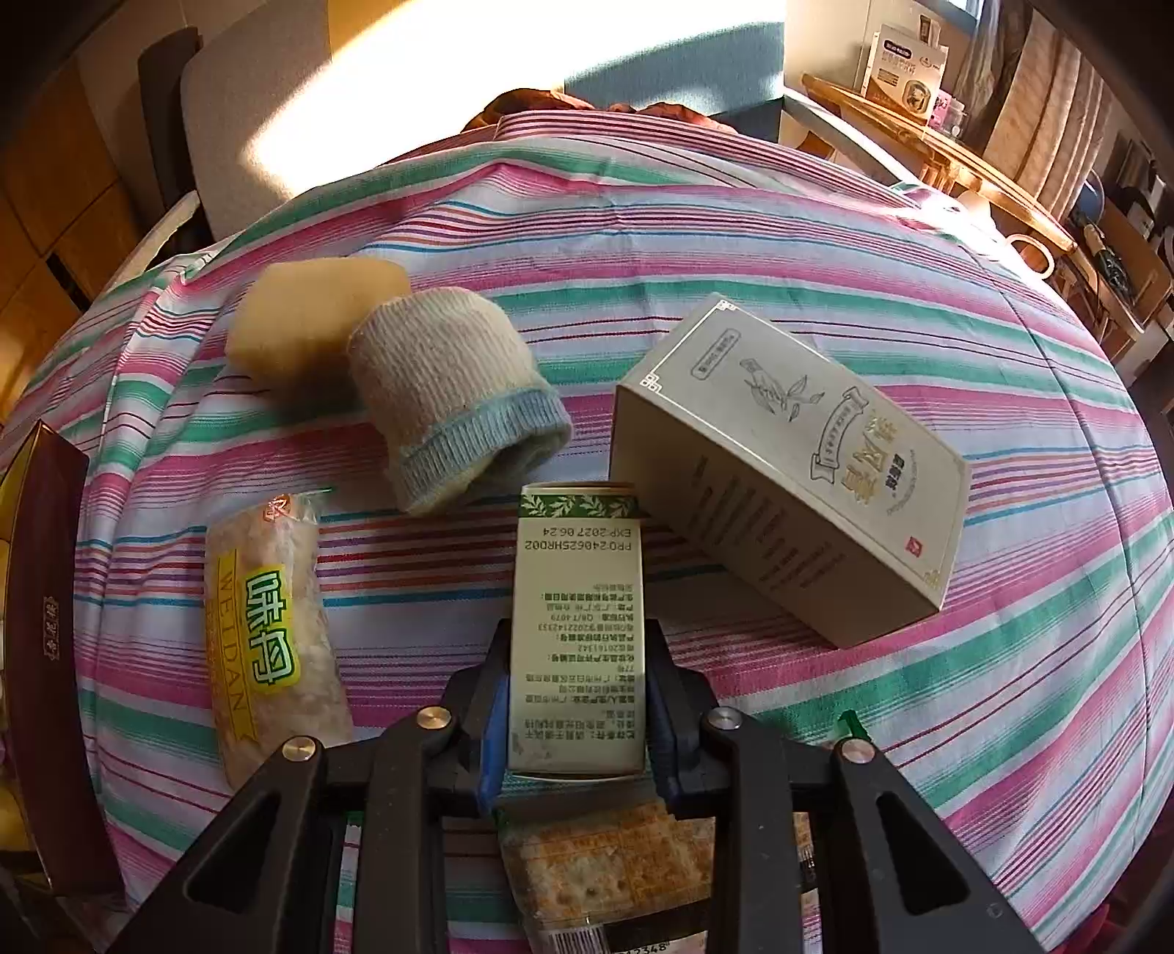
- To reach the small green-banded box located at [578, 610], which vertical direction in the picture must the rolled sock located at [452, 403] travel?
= down
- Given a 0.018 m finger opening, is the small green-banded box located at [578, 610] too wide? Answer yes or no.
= yes
